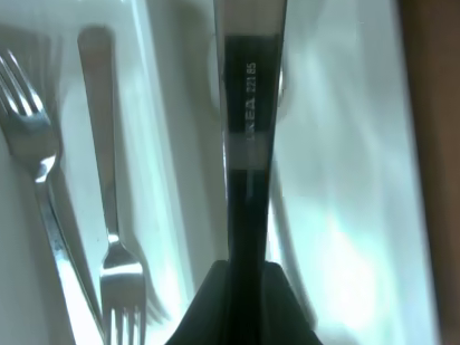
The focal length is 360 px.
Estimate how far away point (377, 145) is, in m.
0.18
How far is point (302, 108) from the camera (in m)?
0.22
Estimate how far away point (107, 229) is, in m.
0.21
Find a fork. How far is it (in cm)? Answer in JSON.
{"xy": [124, 298], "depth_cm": 21.2}
